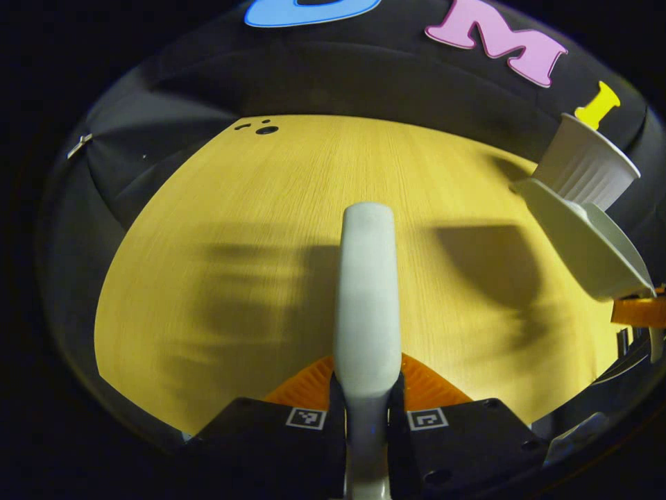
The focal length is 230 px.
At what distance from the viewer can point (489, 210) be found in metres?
0.26

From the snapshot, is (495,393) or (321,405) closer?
(321,405)

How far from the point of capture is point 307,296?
188 mm

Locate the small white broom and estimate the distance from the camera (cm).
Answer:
(365, 292), 11.4 cm

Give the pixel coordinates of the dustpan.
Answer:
[583, 239]

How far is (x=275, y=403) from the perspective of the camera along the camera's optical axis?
0.07 metres

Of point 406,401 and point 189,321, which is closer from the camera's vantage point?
point 406,401

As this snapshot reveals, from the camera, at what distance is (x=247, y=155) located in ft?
1.08

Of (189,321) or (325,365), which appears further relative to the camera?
(189,321)

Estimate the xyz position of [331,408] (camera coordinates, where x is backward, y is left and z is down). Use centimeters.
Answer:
(-7.4, 0.4, 7.8)

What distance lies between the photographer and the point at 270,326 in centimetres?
17.1

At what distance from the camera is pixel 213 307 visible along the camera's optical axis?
0.18 meters

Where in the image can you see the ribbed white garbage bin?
(587, 164)

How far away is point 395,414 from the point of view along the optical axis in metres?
0.06

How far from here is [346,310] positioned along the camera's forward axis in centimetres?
11.1

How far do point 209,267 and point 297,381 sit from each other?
161mm

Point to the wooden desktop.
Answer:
[254, 229]

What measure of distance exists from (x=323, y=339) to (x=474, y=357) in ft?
0.45

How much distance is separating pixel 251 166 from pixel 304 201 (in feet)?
0.44

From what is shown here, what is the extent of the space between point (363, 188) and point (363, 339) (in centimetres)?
22.4

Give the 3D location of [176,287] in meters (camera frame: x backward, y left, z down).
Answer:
(-0.186, 0.165, 0.042)
